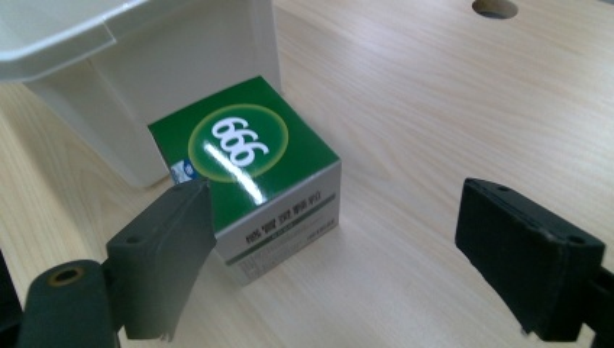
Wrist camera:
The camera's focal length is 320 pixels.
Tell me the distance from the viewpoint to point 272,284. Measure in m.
0.197 metres
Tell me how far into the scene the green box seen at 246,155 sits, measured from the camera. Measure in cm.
16.1 centimetres
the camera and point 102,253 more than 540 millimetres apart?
no
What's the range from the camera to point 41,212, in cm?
23.9 centimetres
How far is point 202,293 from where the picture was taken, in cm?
19.7 centimetres
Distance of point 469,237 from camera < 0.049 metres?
no
